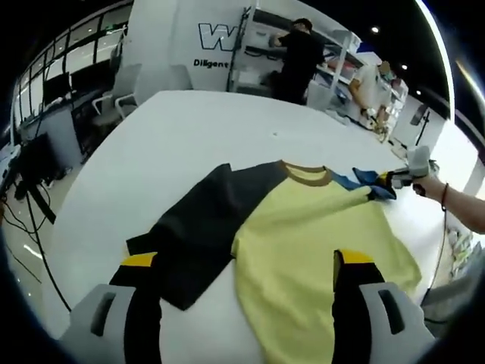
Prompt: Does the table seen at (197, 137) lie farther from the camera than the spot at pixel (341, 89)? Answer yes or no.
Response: no

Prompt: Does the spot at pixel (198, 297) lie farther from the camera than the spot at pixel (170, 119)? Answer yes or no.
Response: no

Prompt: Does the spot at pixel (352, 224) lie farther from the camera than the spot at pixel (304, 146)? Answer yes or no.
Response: no

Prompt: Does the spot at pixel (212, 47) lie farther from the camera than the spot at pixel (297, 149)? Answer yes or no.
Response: yes

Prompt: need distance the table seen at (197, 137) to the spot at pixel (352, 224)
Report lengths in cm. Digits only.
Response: 38.1

